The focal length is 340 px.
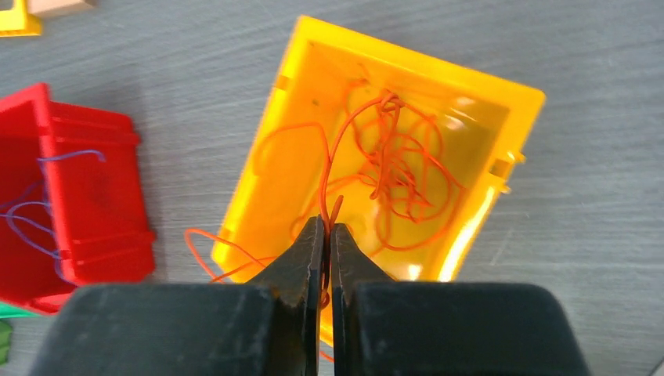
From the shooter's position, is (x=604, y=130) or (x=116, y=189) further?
(x=116, y=189)

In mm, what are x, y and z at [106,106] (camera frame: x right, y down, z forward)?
(-219, -79, 323)

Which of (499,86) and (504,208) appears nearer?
(499,86)

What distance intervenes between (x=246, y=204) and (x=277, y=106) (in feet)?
0.182

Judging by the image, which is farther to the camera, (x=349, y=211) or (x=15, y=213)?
(x=15, y=213)

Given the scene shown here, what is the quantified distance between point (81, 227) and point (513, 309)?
29.3 cm

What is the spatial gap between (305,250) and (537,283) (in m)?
0.174

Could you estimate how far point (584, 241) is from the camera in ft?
0.654

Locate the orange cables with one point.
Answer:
(399, 169)

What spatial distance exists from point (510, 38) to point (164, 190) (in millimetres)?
295

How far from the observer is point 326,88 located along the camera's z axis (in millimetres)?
207

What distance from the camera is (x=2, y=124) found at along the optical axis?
0.280m

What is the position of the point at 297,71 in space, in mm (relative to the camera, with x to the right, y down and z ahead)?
(-18, -60, 172)

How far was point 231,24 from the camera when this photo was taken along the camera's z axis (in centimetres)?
27.4

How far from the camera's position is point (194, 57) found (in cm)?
28.7

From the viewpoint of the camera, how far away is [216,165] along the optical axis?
0.931 feet

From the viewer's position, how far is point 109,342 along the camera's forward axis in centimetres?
3.1

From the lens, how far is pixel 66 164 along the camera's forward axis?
0.795ft
